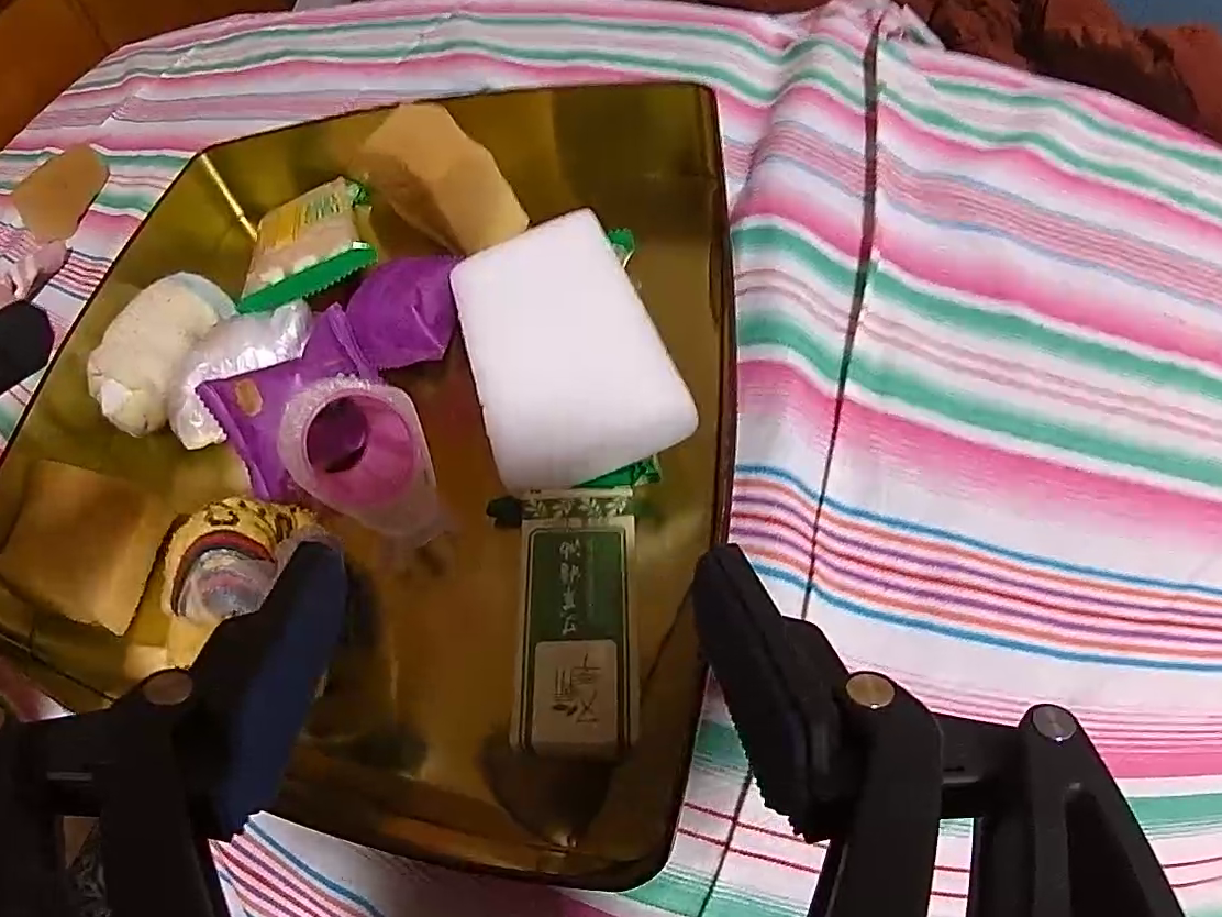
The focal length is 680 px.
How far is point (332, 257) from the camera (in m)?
0.247
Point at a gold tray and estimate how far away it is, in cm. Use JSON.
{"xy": [406, 762], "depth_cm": 17.3}
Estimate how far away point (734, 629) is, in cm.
8.9
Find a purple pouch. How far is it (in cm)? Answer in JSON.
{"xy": [399, 311], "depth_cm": 23.4}
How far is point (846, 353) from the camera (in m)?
0.216
